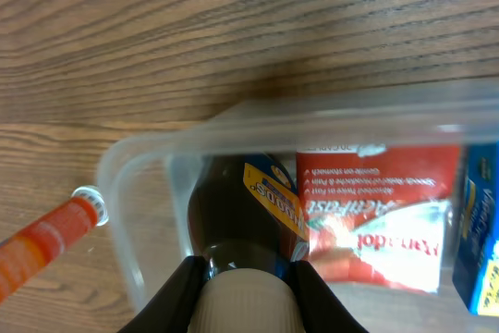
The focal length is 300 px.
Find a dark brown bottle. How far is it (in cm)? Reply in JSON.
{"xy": [248, 232], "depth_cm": 9.8}
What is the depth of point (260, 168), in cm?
13.1
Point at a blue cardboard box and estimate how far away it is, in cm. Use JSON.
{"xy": [496, 276], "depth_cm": 13.9}
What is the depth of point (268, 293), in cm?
7.6
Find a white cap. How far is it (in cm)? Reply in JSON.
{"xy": [248, 300], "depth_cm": 7.4}
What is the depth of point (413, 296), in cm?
20.0
